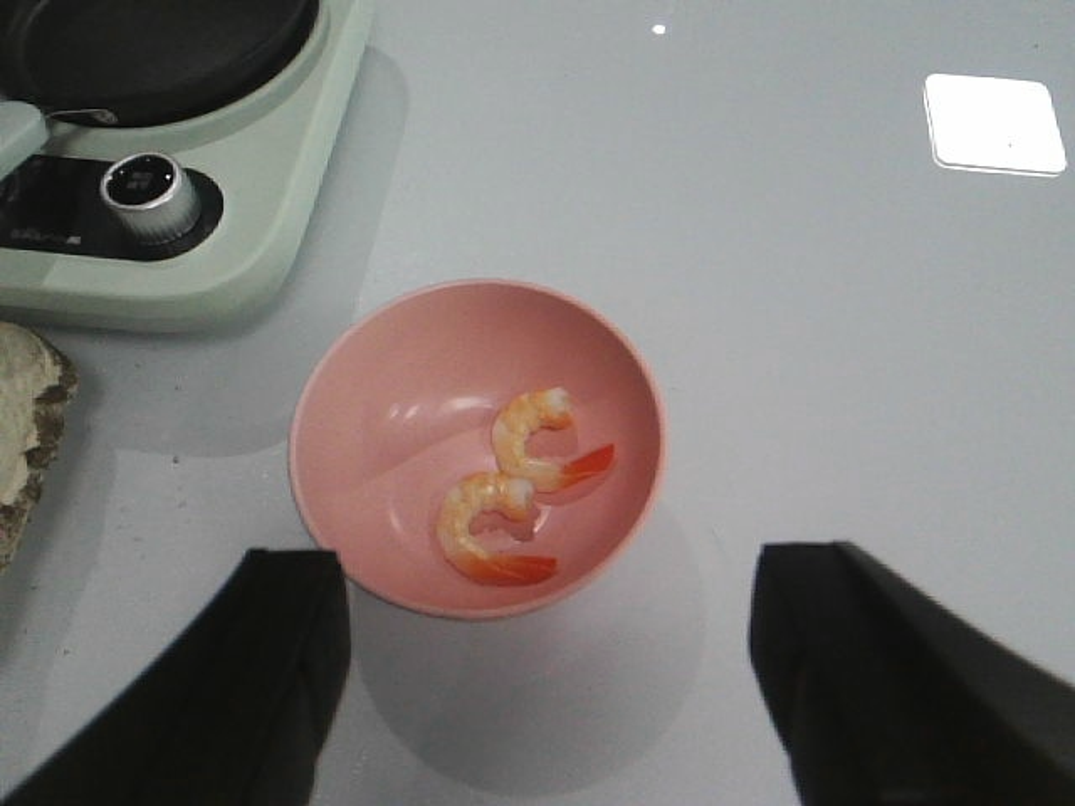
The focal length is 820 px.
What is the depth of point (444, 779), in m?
0.29
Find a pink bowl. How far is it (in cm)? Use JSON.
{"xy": [397, 410], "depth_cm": 33.9}
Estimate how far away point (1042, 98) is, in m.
0.46
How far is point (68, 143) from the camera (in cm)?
36.8
